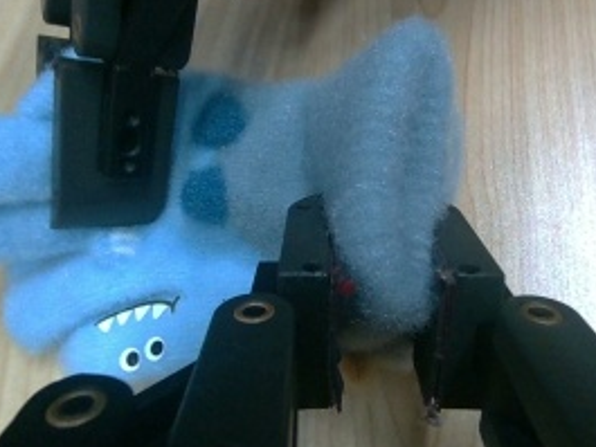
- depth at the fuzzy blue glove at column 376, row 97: 86 mm
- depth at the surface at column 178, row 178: 103 mm
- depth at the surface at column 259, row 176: 99 mm
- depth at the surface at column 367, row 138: 85 mm
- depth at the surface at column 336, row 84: 96 mm
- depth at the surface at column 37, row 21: 199 mm
